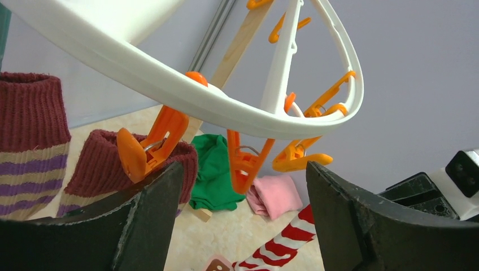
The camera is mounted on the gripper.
Figure out the distance from the fingertips to the red-and-white striped sock @ x=277, y=252. A rough figure will do.
Answer:
184 mm
